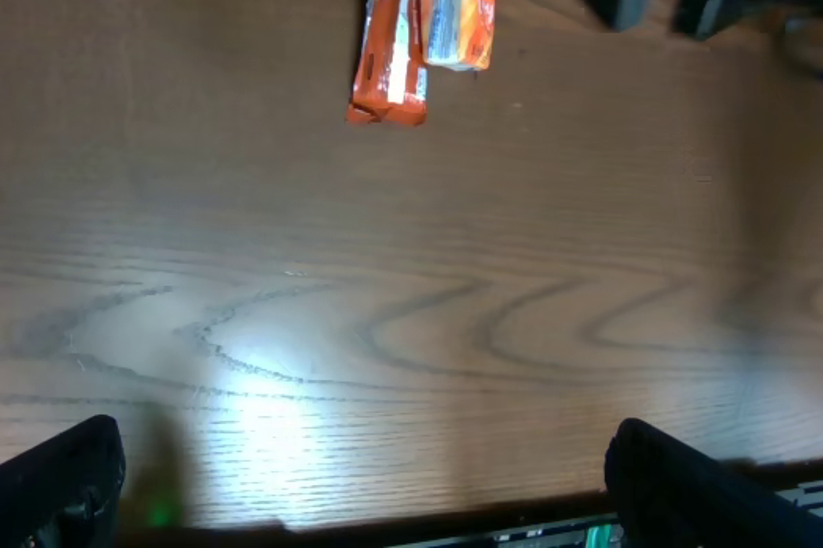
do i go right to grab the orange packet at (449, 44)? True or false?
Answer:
True
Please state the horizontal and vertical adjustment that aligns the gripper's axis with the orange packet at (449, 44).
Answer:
0.051 m right; 0.058 m up
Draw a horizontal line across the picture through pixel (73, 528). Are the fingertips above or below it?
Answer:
Above
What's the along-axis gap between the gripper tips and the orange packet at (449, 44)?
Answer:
0.247 m
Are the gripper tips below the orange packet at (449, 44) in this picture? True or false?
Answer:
True
